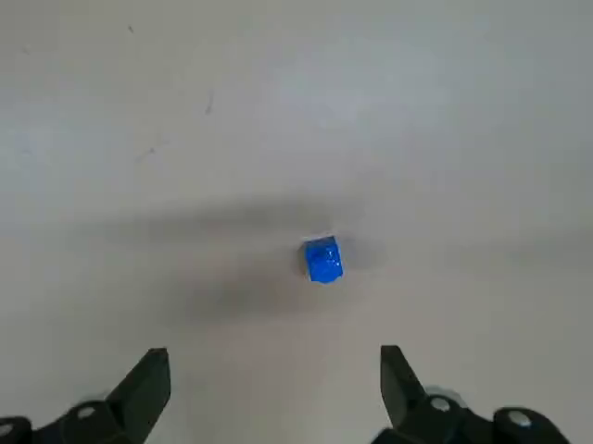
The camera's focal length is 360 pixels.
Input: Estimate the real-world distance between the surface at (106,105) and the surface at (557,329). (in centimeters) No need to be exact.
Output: 51 cm
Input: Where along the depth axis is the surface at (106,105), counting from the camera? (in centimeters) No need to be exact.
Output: 34 cm
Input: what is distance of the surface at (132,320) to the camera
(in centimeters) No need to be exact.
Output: 38 cm
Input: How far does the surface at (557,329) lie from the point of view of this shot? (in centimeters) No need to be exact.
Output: 38 cm
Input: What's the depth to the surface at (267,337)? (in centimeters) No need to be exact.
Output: 38 cm
